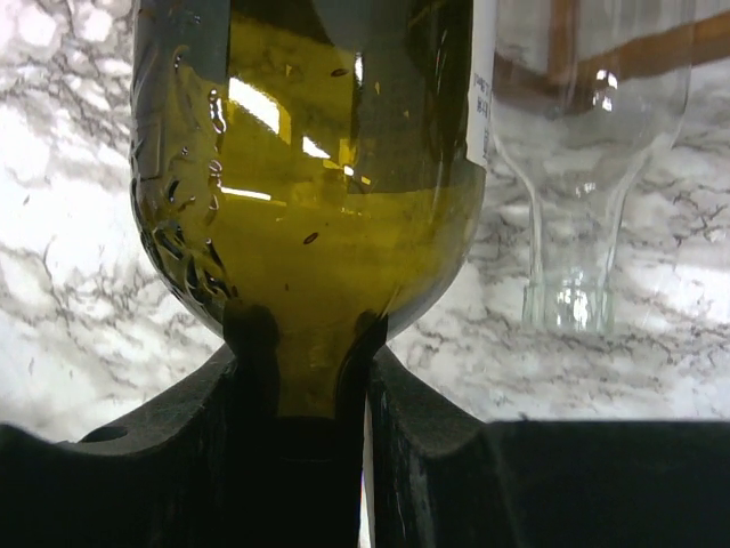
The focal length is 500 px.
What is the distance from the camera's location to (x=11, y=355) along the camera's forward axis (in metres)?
0.29

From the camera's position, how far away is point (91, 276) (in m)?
0.29

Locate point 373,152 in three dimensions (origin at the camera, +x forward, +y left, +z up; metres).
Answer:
(0.094, -0.001, 0.023)

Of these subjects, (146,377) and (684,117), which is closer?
(684,117)

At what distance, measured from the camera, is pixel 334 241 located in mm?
97

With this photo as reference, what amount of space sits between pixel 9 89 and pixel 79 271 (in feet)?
0.43

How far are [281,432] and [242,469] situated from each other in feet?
0.04

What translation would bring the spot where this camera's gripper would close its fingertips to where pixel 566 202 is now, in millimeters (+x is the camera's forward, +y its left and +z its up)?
(98, -113, 54)

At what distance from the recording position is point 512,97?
24.3cm

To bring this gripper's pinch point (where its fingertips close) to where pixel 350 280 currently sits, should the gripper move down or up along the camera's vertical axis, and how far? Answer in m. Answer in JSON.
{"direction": "up", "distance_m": 0.019}

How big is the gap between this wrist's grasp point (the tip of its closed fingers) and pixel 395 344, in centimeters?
11.4

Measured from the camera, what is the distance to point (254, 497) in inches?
4.45

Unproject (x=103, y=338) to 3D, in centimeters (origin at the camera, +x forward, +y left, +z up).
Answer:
(28.3, 15.6, -3.8)

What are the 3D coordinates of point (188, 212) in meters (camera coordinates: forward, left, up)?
(0.097, 0.035, 0.012)

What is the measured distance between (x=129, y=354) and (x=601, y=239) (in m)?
0.26

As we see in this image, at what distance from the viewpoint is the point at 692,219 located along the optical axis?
0.24 metres

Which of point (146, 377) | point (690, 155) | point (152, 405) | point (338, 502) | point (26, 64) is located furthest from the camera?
point (26, 64)

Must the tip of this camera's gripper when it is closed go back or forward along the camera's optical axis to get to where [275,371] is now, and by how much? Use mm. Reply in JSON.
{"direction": "back", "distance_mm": 40}

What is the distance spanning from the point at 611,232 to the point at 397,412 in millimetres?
198

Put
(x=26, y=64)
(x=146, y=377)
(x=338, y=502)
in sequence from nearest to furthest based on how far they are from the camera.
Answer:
1. (x=338, y=502)
2. (x=146, y=377)
3. (x=26, y=64)

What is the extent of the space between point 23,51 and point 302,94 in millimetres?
316

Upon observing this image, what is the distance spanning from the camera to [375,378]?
10.5cm

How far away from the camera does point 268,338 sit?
10.5 cm

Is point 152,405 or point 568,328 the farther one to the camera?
point 568,328

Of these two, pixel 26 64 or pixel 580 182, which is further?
pixel 26 64

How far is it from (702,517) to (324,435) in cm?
8.9

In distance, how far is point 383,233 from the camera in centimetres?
9.8
